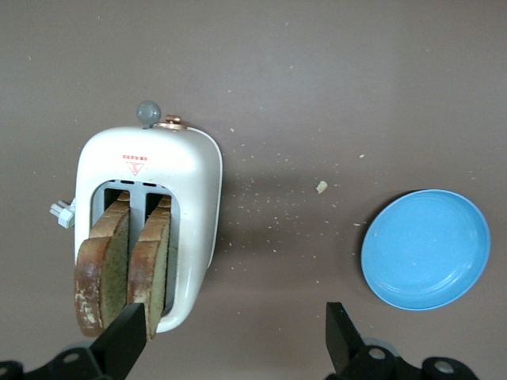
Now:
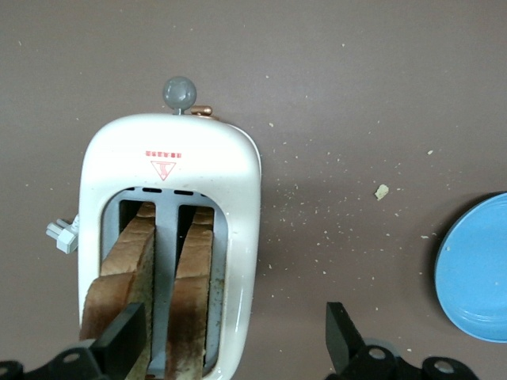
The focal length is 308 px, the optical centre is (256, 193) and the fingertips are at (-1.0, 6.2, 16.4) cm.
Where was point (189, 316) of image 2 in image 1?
[143, 263]
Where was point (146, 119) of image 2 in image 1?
[123, 132]
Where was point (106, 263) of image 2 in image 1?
[92, 230]
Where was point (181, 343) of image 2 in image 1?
[137, 280]
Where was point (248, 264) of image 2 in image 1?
[196, 237]
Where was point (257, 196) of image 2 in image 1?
[204, 188]
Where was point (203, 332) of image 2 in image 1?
[152, 273]
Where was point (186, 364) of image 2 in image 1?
[140, 292]
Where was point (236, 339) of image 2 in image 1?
[188, 291]
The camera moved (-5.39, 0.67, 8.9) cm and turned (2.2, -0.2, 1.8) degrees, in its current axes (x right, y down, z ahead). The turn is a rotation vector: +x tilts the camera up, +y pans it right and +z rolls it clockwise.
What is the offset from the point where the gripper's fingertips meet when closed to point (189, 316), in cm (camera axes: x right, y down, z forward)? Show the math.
Same point in image 1: (143, 263)
Lens distortion: small
Corrected for the turn = (143, 263) rotated by (-2.2, 0.2, -1.8) degrees = (146, 279)
Disparity in x = 146 - 189 = -43 px
Pixels from centre = 146 - 256 = -110 px
Depth = (focal length × move right - pixels from centre × move ahead) / disparity = (308 × (-5.39) - (-110) × 8.9) / (-43) = (-1660.12 - (-979)) / (-43) = -681.12 / (-43) = 15.8 cm
Right of the camera = (x - centre x) × depth / focal length = (189 - 256) × 15.8 / 308 = -3.4 cm
Down from the camera = (y - centre y) × depth / focal length = (316 - 193) × 15.8 / 308 = 6.3 cm
From the fingertips = (right, down, depth) - fingertips = (-3.4, 6.3, 15.8) - (-1.0, 6.2, 16.4) = (-2.4, 0.1, -0.6) cm
Is that point where the fingertips would close? maybe
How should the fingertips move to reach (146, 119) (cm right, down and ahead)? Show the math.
Same point in image 1: (123, 132)
Lens distortion: small
Corrected for the turn = (123, 132) rotated by (-2.2, 0.2, -1.8) degrees = (123, 148)
Disparity in y = 148 - 119 = 29 px
Pixels from centre = 148 - 193 = -45 px
Depth = (focal length × move down - pixels from centre × move ahead) / disparity = (308 × 0.67 - (-45) × 8.9) / 29 = (206.36 - (-400.5)) / 29 = 606.86 / 29 = 20.9 cm
Right of the camera = (x - centre x) × depth / focal length = (146 - 256) × 20.9 / 308 = -7.5 cm
Down from the camera = (y - centre y) × depth / focal length = (119 - 193) × 20.9 / 308 = -5.0 cm
From the fingertips = (right, down, depth) - fingertips = (-7.5, -5.0, 20.9) - (-1.0, 6.2, 16.4) = (-6.5, -11.2, 4.5) cm
Is that point where the fingertips would close? no
